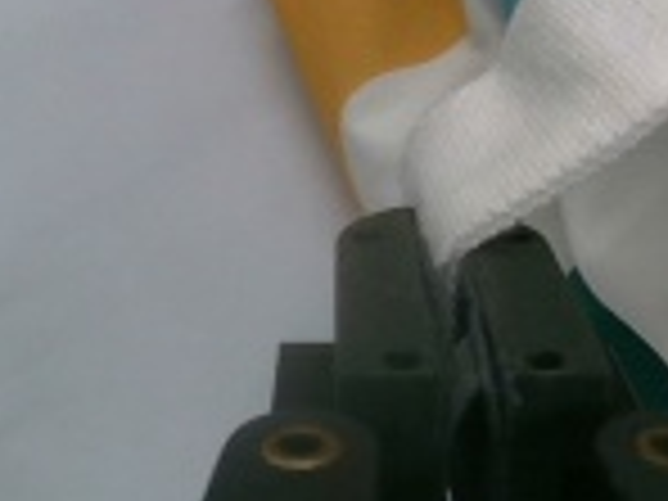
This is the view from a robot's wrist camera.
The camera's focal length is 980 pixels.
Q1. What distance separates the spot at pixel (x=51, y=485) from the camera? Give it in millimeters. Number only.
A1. 196

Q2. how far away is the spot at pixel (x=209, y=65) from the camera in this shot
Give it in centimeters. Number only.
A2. 25.4

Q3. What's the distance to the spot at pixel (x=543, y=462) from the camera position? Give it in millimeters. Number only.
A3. 77

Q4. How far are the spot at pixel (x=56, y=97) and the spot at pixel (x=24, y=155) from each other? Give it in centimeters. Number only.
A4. 1.9

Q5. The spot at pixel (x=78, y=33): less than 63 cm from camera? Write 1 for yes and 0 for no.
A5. 1

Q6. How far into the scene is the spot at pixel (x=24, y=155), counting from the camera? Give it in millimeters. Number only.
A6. 233

